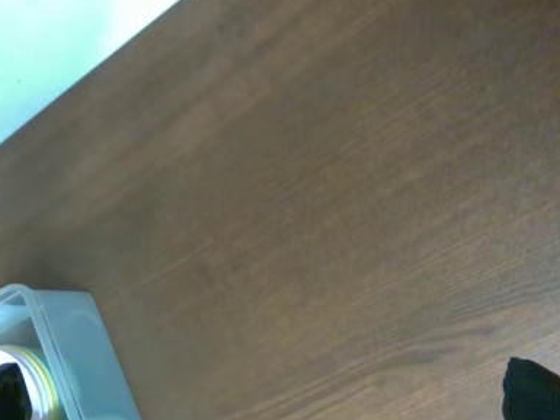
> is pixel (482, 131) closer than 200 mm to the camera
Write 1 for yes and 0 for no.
0
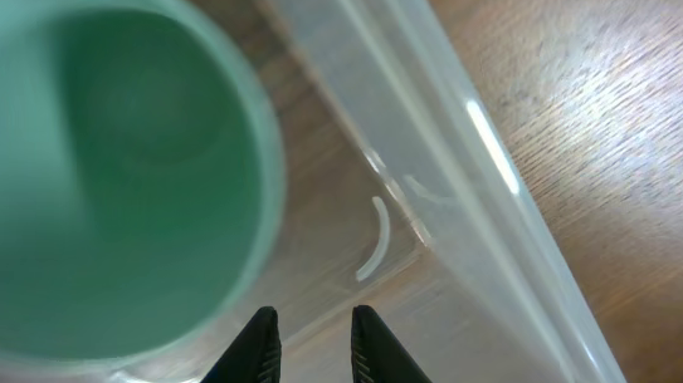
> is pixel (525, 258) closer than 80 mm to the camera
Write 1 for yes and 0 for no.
0
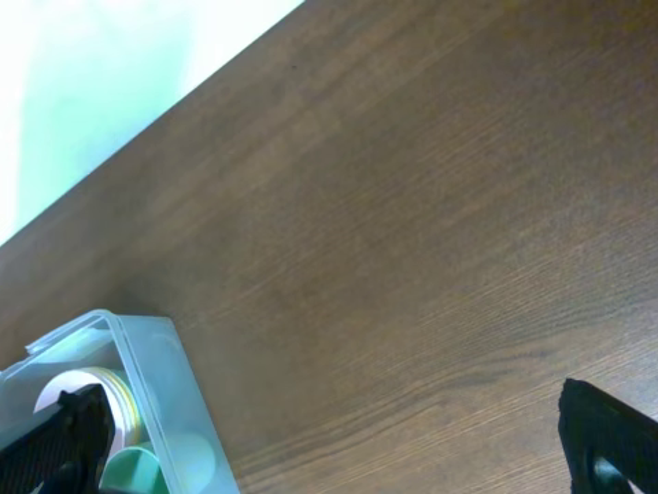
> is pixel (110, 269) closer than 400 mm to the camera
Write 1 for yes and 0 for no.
0
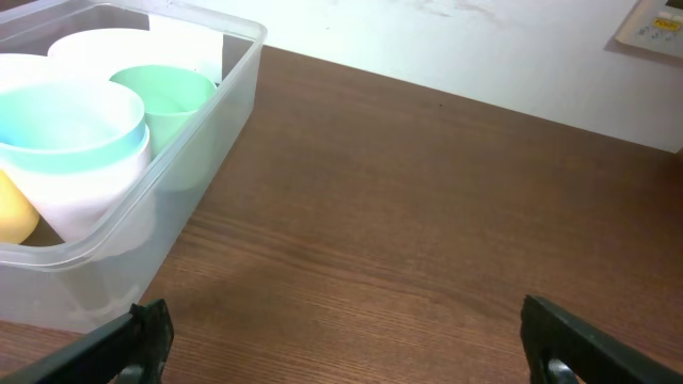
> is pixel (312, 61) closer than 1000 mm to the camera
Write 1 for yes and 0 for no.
1
